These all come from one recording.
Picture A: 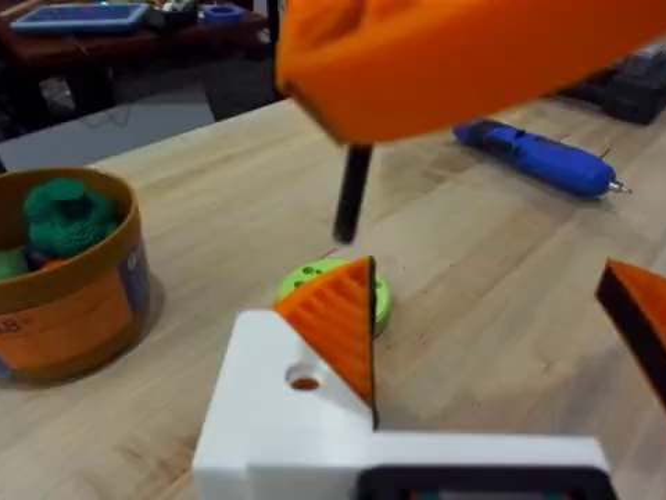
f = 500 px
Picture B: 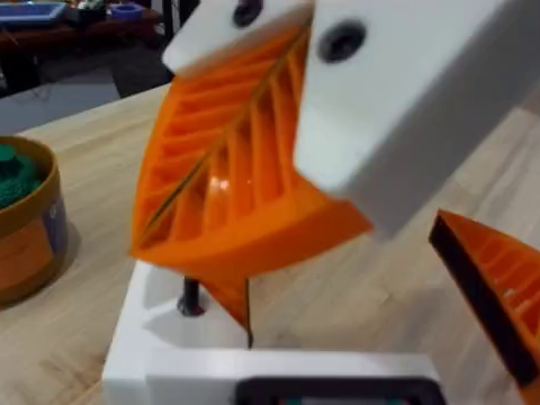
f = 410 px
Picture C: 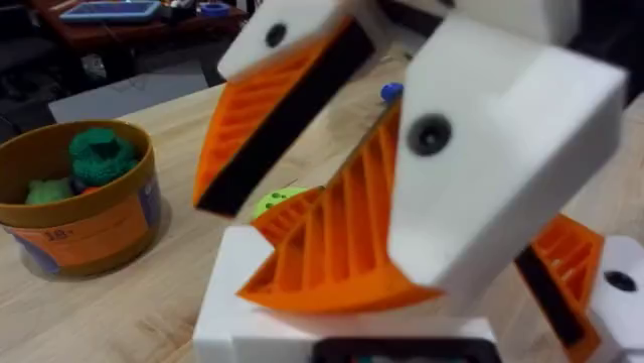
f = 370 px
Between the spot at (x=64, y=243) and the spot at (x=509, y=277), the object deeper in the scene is the spot at (x=509, y=277).
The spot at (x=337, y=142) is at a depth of 555 mm.
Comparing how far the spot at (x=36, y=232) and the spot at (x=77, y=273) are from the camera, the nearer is the spot at (x=36, y=232).
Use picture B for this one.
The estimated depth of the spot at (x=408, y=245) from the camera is 439 mm.
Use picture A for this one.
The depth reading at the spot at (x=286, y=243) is 487 mm.
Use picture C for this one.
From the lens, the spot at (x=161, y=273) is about 352 mm away.
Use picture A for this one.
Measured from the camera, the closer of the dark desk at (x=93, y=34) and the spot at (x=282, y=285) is the spot at (x=282, y=285).
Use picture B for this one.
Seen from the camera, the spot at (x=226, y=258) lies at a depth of 112 mm.
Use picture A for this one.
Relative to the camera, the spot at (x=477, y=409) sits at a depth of 336 mm.
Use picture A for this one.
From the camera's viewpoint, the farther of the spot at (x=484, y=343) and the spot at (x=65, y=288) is the spot at (x=484, y=343).
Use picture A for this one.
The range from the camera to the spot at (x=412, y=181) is 581 mm.
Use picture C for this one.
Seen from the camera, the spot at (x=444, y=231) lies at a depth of 80 mm.
